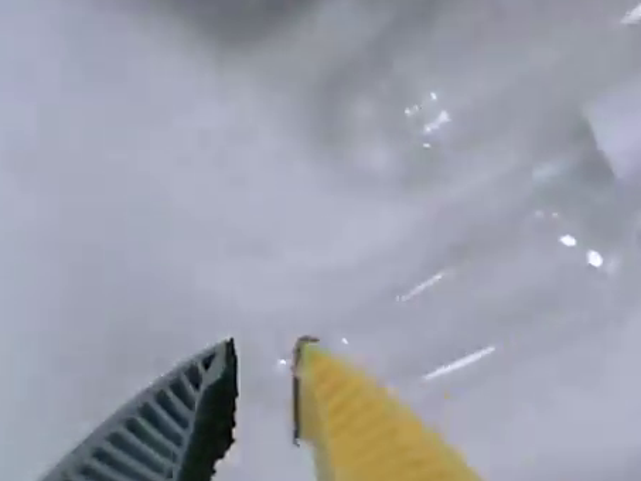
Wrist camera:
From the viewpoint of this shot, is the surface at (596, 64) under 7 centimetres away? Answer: no
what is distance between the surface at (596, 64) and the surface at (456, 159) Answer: around 43 millimetres
